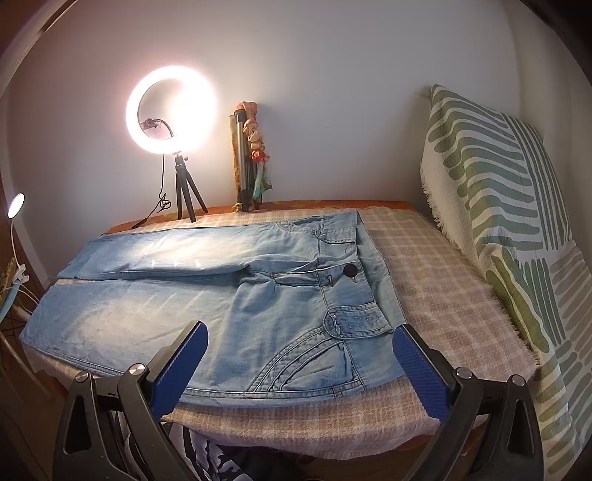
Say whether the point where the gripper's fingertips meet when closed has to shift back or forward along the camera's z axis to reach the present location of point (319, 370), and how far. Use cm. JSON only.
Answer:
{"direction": "forward", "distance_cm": 12.4}

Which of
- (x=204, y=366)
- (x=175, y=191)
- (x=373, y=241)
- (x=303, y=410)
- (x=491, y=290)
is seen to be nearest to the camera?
(x=303, y=410)

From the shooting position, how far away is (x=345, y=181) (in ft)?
2.221

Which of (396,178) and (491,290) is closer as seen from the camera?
(491,290)

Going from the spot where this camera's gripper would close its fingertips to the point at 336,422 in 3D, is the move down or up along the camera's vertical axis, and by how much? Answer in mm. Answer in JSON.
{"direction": "down", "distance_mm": 149}

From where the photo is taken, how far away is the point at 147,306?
1.137 ft

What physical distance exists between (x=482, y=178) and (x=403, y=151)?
0.289 meters

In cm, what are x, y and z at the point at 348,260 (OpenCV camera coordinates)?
(9.3, 1.0, 40.8)

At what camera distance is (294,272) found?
0.399 meters

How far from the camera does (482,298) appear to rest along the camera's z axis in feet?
1.054

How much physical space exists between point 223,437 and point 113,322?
291mm

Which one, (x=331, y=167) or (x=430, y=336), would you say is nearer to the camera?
(x=430, y=336)

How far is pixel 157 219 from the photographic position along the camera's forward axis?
2.211ft

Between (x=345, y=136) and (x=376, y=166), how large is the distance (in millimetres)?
137

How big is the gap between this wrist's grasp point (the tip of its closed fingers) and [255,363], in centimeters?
17.8

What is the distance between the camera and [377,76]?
1.560 feet

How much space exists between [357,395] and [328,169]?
60.3cm

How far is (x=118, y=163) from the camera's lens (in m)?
0.574

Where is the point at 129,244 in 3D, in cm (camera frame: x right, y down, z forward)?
(-49.8, -3.2, 54.7)

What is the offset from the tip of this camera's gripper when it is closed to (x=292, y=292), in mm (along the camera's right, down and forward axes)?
(-9, 24, 235)

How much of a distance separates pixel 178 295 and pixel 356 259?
1.096ft

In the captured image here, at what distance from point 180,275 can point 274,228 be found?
0.245 m

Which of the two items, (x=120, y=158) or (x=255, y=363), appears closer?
(x=255, y=363)

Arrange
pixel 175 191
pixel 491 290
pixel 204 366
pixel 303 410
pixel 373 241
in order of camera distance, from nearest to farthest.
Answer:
pixel 303 410, pixel 204 366, pixel 491 290, pixel 373 241, pixel 175 191

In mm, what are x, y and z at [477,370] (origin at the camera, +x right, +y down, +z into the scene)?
(257, 165, 217)

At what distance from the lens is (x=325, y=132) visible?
0.586 m

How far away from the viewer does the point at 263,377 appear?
247 millimetres
